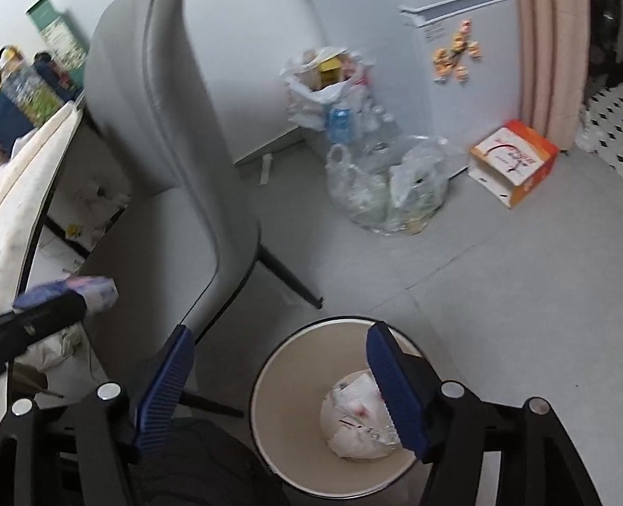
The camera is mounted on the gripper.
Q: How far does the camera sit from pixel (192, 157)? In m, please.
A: About 0.370 m
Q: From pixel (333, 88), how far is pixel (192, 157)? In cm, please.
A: About 63.7 cm
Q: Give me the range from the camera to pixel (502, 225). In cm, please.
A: About 84.3 cm
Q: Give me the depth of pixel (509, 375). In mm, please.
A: About 637 mm
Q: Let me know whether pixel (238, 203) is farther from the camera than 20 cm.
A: Yes
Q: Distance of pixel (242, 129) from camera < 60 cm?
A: No
